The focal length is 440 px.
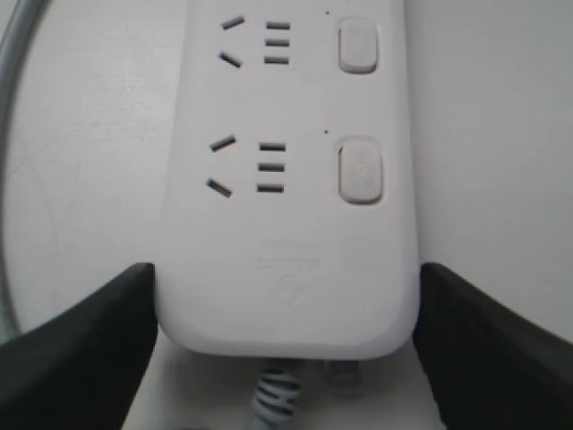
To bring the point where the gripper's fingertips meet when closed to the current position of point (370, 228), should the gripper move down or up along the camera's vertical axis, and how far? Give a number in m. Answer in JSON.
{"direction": "up", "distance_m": 0.023}

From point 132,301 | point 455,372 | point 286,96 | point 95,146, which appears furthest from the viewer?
point 95,146

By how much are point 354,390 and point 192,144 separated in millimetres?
86

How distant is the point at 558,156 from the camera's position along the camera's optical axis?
0.521 ft

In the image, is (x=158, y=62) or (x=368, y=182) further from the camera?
(x=158, y=62)

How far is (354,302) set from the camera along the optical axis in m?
0.110

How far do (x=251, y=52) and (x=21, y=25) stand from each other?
3.96 inches

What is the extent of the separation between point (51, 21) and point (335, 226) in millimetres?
140

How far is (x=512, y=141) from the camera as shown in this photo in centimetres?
16.0

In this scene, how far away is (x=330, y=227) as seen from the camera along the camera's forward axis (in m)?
0.116

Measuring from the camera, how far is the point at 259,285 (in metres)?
0.110

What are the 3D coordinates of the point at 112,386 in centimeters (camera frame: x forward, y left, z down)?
(6.1, 2.4, 2.6)

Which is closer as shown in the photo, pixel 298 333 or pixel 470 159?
pixel 298 333

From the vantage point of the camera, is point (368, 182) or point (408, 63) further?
point (408, 63)

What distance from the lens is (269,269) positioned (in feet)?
0.367

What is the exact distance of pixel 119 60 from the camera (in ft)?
0.549

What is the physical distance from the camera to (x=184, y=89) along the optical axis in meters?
0.130

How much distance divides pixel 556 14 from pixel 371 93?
0.345 feet

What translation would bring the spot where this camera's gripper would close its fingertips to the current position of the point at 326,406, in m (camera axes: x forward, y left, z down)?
(0.011, -0.011, 0.030)

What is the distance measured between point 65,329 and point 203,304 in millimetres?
33

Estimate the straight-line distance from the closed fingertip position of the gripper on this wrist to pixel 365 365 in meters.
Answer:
0.032

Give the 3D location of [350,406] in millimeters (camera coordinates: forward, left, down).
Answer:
(131, -19, 62)

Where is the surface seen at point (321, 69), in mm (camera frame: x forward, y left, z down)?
(131, -11, -37)

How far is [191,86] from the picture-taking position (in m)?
0.129

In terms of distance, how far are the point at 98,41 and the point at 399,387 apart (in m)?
0.157

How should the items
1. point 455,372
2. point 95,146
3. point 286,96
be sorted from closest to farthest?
point 455,372, point 286,96, point 95,146

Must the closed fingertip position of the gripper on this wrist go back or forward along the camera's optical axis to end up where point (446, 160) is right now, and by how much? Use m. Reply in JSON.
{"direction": "forward", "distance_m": 0.038}
